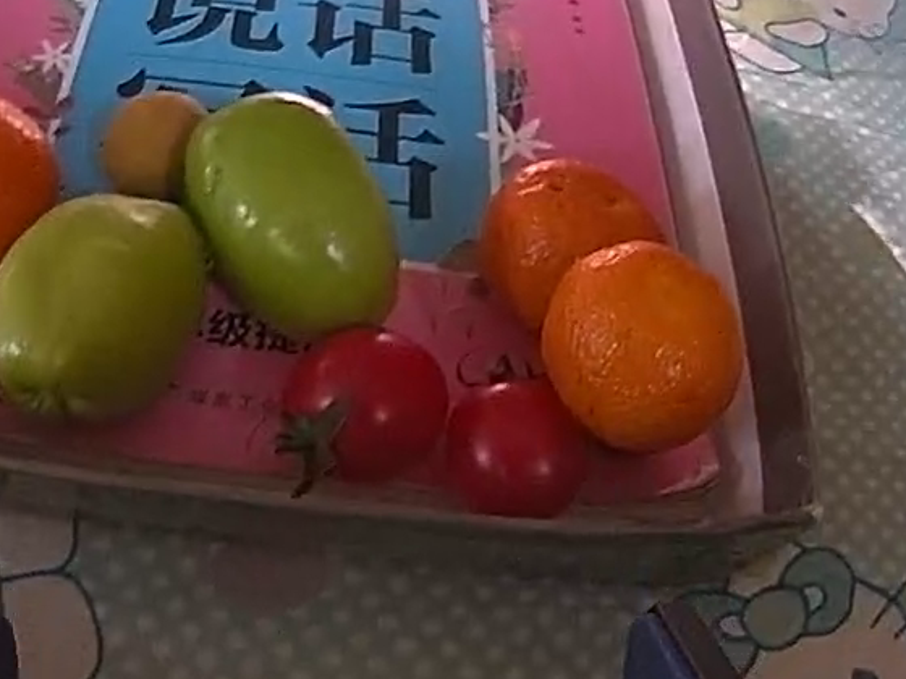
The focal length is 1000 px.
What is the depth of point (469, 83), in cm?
26.3
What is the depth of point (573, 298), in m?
0.178
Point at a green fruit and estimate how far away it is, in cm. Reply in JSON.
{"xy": [93, 306], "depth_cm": 17.3}
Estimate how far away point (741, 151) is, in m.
0.231
